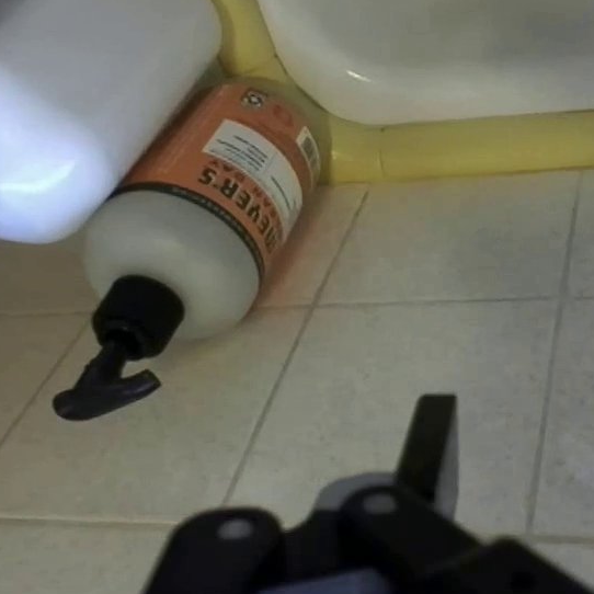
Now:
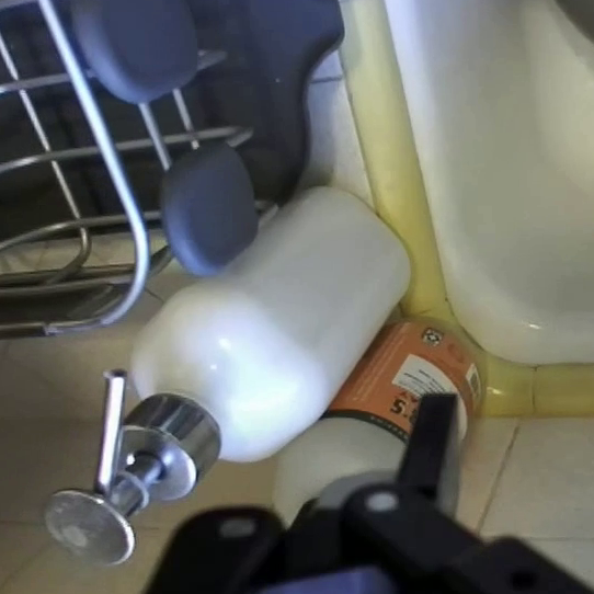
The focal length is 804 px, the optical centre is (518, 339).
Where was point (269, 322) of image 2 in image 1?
[24, 90]
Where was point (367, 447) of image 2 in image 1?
[173, 222]
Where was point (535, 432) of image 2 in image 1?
[384, 198]
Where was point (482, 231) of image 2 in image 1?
out of view
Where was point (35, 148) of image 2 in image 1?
out of view
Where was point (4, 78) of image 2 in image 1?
out of view
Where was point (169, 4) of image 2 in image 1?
out of view
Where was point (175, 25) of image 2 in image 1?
out of view
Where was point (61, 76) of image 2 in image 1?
out of view
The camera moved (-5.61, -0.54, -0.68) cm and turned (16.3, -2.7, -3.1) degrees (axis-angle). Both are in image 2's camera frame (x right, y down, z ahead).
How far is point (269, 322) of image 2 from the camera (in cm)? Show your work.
Same point in image 1: (24, 90)
Lens distortion: small
Without the rotation = (24, 90) rotated by (-16.3, 2.7, 3.1) degrees = (104, 306)
Parallax in x = 104 - 269 = -165 px
Pixels from centre = 104 - 518 = -414 px
Depth = (focal length · move right - pixels from centre · move ahead) / parallax = (804 · (-5.61) - (-414) · (-0.68)) / (-165) = (-4510.44 - 281.52) / (-165) = -4791.96 / (-165) = 29.0 cm
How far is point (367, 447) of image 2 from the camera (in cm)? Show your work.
Same point in image 1: (173, 222)
Lens distortion: small
Without the rotation = (173, 222) rotated by (-16.3, 2.7, 3.1) degrees = (219, 435)
Parallax in x = 219 - 367 = -148 px
Pixels from centre = 219 - 518 = -299 px
Depth = (focal length · move right - pixels from centre · move ahead) / parallax = (804 · (-5.61) - (-299) · (-0.68)) / (-148) = (-4510.44 - 203.32) / (-148) = -4713.76 / (-148) = 31.8 cm
